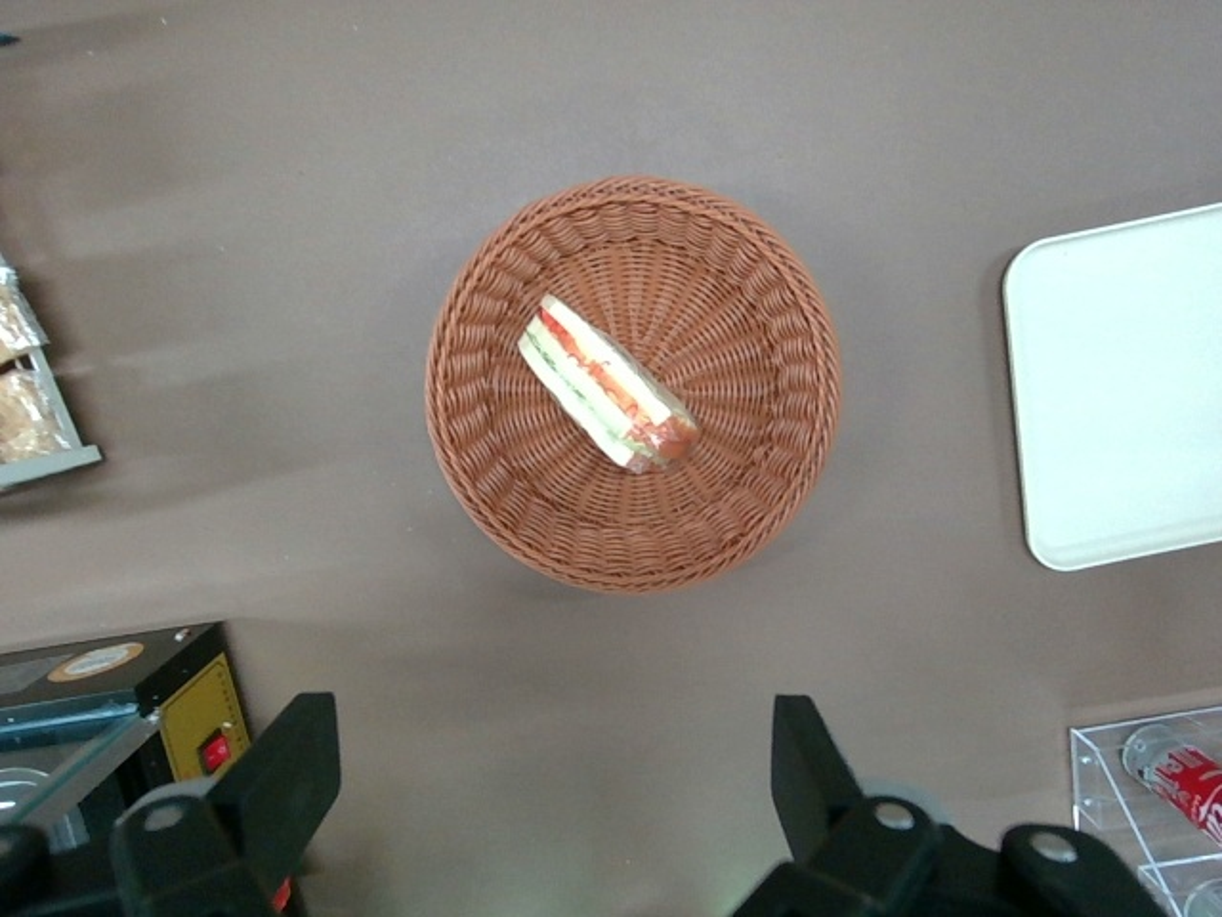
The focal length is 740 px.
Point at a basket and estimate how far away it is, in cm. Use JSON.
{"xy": [659, 258], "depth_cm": 54.5}
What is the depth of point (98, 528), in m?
0.596
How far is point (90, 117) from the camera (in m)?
0.537
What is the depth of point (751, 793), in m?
0.646
